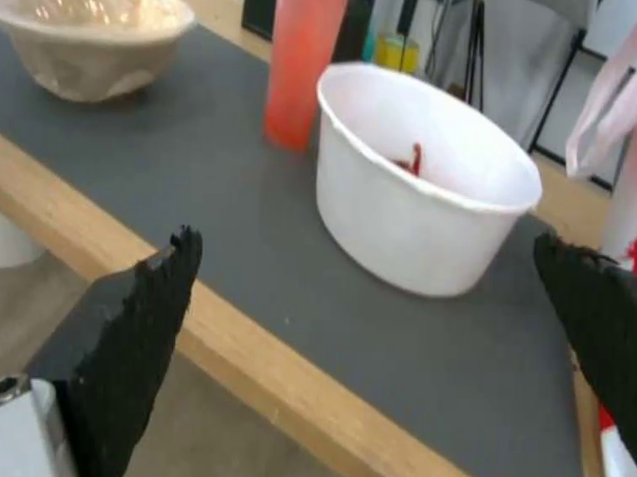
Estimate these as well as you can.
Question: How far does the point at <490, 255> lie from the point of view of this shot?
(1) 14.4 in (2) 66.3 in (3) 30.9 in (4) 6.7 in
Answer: 1

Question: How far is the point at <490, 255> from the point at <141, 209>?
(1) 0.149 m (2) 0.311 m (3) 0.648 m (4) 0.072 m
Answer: 2

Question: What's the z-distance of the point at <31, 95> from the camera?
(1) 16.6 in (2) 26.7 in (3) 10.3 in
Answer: 1

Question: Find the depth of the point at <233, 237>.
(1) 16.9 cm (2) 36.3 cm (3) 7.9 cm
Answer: 2

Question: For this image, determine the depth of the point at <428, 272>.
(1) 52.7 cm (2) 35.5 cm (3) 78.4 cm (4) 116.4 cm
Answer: 2

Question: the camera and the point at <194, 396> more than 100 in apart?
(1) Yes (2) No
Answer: 2

